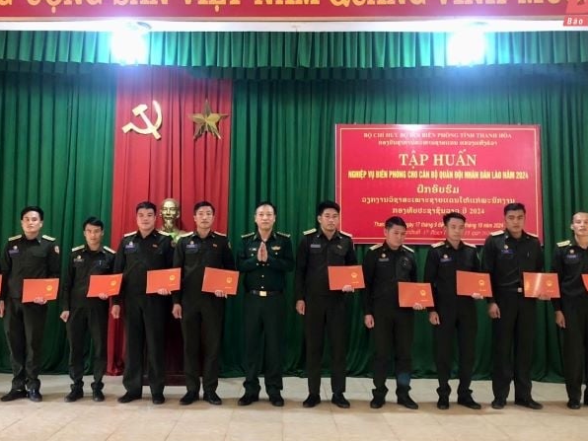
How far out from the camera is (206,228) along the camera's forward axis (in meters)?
4.20

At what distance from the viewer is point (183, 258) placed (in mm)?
4210

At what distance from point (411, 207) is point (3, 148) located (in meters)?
4.36

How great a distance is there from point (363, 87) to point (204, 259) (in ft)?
8.87

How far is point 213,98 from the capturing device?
5500 mm

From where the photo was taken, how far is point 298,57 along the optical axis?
501cm

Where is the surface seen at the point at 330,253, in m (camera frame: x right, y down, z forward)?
(0.28, 0.26, 4.17)

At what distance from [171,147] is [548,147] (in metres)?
3.95

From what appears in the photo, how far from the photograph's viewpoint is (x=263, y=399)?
4295 mm

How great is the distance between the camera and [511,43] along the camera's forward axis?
512cm

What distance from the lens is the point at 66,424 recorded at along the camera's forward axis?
350 cm

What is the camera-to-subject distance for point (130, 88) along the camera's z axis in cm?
547

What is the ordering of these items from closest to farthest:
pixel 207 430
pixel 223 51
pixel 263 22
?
pixel 207 430, pixel 263 22, pixel 223 51

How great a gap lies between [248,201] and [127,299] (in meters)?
1.73

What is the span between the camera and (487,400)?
4.46m

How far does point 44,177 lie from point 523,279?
4.70m

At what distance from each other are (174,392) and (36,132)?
3131mm

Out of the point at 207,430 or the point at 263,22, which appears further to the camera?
the point at 263,22

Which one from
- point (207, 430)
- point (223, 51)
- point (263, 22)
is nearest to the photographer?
point (207, 430)

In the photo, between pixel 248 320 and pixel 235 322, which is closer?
pixel 248 320

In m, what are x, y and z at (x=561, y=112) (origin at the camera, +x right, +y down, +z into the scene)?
(2.84, -1.14, 5.62)

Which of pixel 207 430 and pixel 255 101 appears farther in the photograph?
pixel 255 101

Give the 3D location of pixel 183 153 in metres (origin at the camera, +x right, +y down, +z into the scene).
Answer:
(-1.15, -0.70, 5.38)
